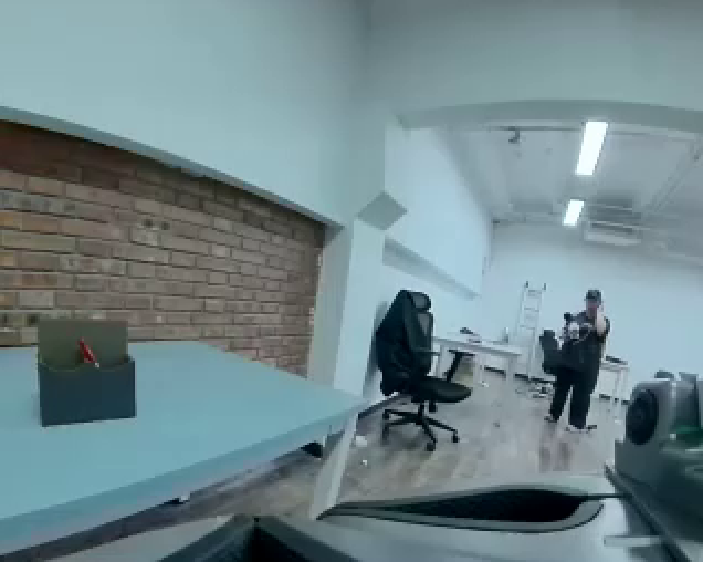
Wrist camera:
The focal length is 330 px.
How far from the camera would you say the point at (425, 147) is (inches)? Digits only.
123.6
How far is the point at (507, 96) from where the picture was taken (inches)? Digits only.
65.5
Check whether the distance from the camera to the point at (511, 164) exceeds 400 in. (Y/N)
N
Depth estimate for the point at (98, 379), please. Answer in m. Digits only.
0.390
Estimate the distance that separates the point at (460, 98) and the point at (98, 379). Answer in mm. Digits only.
2024
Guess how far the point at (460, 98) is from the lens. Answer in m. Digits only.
1.781
